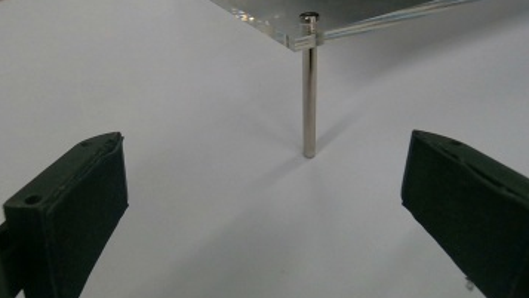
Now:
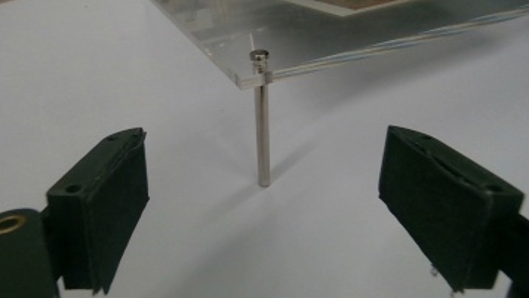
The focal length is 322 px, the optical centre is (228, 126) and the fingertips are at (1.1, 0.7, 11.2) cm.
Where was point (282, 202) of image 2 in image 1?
[326, 175]
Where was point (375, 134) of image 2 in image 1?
[423, 104]
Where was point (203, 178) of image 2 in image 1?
[245, 151]
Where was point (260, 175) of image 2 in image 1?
[305, 146]
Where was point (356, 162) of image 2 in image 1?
[404, 132]
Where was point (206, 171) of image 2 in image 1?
[247, 144]
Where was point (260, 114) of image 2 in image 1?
[308, 80]
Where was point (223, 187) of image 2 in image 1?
[265, 159]
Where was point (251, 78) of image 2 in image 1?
[303, 39]
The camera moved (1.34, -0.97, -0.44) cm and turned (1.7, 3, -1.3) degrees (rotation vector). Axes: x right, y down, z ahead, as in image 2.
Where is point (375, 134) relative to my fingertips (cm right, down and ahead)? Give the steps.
Same point in image 1: (423, 104)
Lens distortion: small
With the camera's turn undone = (423, 104) rotated by (-1.7, -3, 1.3) degrees = (401, 118)
Shift in x = 401 − 375 = 26 px
Pixels from centre = 401 − 228 = 173 px
Depth = (focal length × move right − pixels from centre × move ahead) ÷ shift = (322 × 1.34 − 173 × (-0.44)) ÷ 26 = (431.48 − (-76.12)) ÷ 26 = 507.6 ÷ 26 = 19.5 cm
Right of the camera = (x − centre x) × depth ÷ focal length = (375 − 228) × 19.5 ÷ 322 = 8.9 cm
Down from the camera = (y − centre y) × depth ÷ focal length = (134 − 126) × 19.5 ÷ 322 = 0.5 cm
Offset = (right, down, depth) − fingertips = (8.9, 0.5, 19.5) − (1.1, 0.7, 11.2) = (7.8, -0.2, 8.3) cm
Between the fingers? no
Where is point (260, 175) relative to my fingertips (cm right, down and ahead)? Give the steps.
Same point in image 1: (305, 146)
Lens distortion: small
With the camera's turn undone = (305, 146) rotated by (-1.7, -3, 1.3) degrees = (287, 157)
Shift in x = 287 − 260 = 27 px
Pixels from centre = 287 − 228 = 59 px
Depth = (focal length × move right − pixels from centre × move ahead) ÷ shift = (322 × 1.34 − 59 × (-0.44)) ÷ 27 = (431.48 − (-25.96)) ÷ 27 = 457.44 ÷ 27 = 16.9 cm
Right of the camera = (x − centre x) × depth ÷ focal length = (260 − 228) × 16.9 ÷ 322 = 1.7 cm
Down from the camera = (y − centre y) × depth ÷ focal length = (175 − 126) × 16.9 ÷ 322 = 2.6 cm
Offset = (right, down, depth) − fingertips = (1.7, 2.6, 16.9) − (1.1, 0.7, 11.2) = (0.6, 1.9, 5.7) cm
Between the fingers? no
